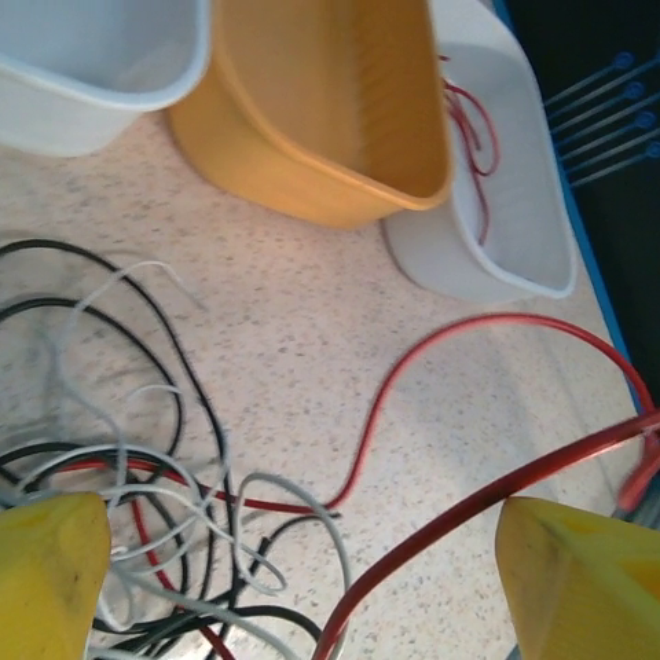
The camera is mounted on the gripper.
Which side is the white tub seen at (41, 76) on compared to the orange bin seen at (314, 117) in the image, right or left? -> left
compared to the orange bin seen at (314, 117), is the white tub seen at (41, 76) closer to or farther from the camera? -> closer
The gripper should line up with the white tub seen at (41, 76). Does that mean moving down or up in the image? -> up
